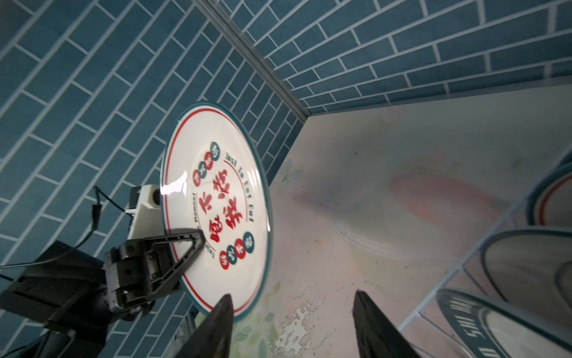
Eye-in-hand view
(1) Someone sharing the camera's viewpoint is told to glance toward the small plate @ (499, 331). With 12 o'clock straight ahead, should they glance nearer 9 o'clock or 3 o'clock?
Solution: 3 o'clock
(2) A puck slides from the small plate @ (499, 331) horizontally toward the left border of the image. Will it go over the image's central vertical line?
Solution: Yes
(3) Is the dish rack @ (426, 323) neither left of the centre nor in the exact middle of the photo?
Solution: Yes
